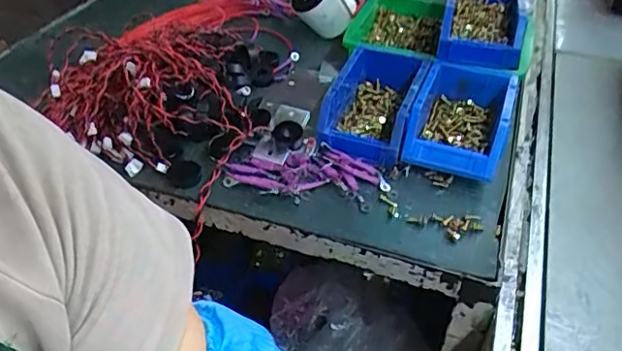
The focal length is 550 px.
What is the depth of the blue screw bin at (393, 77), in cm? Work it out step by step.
Endpoints: (387, 51), (350, 155)
Actual span ~ 13.9 cm
Apparent span = sqrt((387 - 350)**2 + (155 - 51)**2) = 110 px
Distance from the camera = focal length * actual span / apparent span = 550 * 13.9 / 110 = 69.5 cm
